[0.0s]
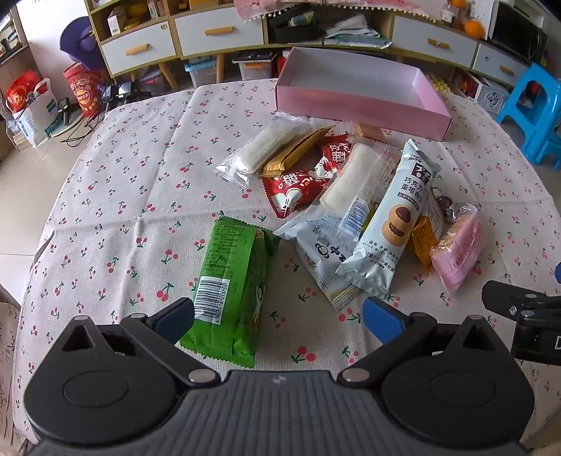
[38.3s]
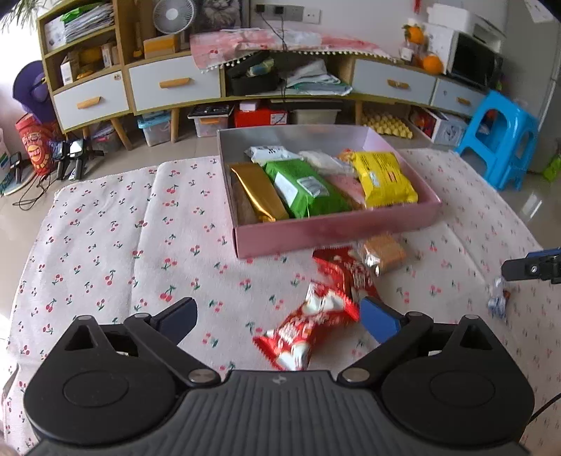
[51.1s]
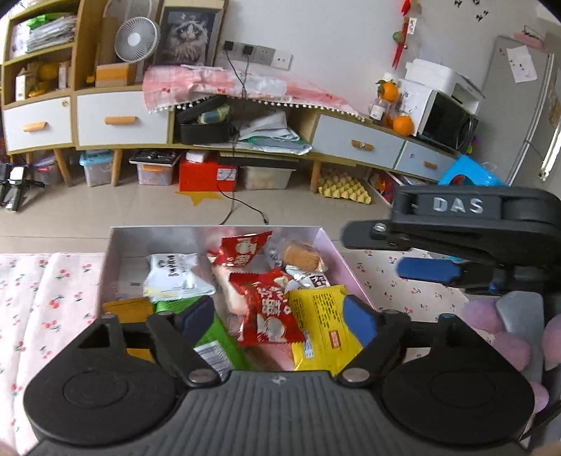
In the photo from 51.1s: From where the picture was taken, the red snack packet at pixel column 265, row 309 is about 19 cm away.
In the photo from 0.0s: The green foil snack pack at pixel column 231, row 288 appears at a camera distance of 17 cm.
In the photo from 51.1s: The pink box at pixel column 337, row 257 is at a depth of 30 cm.
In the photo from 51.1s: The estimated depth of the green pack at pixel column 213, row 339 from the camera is 18 cm.
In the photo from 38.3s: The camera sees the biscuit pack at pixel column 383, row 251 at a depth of 25 cm.
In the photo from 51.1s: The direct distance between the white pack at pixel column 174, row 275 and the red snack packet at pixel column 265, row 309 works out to 9 cm.
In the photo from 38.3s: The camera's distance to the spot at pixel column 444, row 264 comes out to 27 cm.
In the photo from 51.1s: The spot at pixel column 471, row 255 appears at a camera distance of 10 cm.
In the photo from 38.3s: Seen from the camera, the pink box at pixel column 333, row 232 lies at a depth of 26 cm.
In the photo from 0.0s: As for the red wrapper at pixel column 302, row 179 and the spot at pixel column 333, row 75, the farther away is the spot at pixel column 333, row 75.
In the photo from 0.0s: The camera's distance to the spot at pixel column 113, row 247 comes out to 24 cm.
